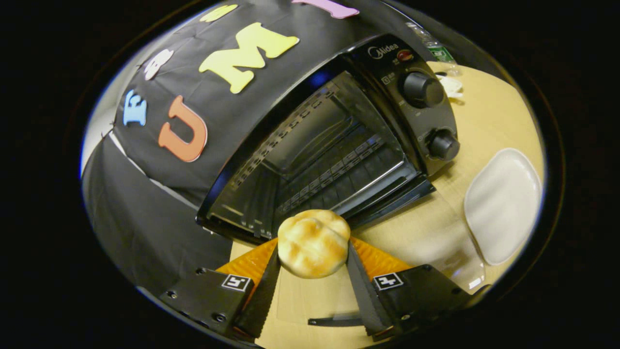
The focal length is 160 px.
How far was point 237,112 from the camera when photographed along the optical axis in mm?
492

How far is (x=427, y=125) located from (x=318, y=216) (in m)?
0.152

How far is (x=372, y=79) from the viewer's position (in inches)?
3.52

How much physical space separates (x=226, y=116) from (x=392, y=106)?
0.588 metres

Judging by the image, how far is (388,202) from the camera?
0.190 m

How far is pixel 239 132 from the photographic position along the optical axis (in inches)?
21.09

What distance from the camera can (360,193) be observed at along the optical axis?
0.686 feet

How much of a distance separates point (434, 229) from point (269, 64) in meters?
0.671

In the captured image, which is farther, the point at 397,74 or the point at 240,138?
the point at 240,138

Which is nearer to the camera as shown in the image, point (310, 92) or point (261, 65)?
point (310, 92)

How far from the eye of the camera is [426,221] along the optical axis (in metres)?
0.152

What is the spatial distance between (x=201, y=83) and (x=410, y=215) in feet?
2.587

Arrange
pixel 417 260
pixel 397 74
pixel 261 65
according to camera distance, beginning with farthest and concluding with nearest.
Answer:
1. pixel 261 65
2. pixel 417 260
3. pixel 397 74

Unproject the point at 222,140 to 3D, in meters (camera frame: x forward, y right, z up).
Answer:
(0.545, -0.365, 0.172)

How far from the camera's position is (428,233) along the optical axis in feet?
0.455

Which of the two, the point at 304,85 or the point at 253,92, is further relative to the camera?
the point at 253,92

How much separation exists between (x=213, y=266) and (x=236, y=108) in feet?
2.722

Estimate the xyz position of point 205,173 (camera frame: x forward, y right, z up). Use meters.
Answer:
(0.623, -0.509, 0.024)

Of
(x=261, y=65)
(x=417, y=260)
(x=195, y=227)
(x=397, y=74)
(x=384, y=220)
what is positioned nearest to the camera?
(x=397, y=74)

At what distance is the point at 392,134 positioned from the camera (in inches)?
5.59

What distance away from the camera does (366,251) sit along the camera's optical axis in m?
0.105

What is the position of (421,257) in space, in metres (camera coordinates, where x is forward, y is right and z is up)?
(0.126, 0.135, -0.109)

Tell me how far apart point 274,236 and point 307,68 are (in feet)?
1.886
